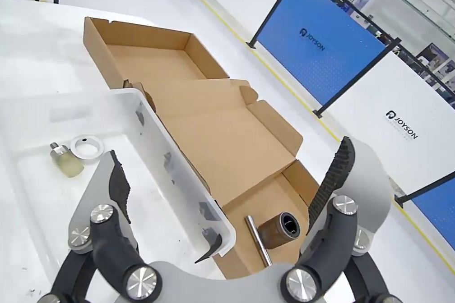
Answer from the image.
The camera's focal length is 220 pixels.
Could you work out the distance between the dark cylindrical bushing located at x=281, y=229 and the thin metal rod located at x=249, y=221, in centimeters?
7.1 cm
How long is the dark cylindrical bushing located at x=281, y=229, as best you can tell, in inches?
3.0 in
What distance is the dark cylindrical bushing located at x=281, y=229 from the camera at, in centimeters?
38.4 cm
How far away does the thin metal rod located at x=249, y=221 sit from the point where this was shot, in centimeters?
43.2 cm
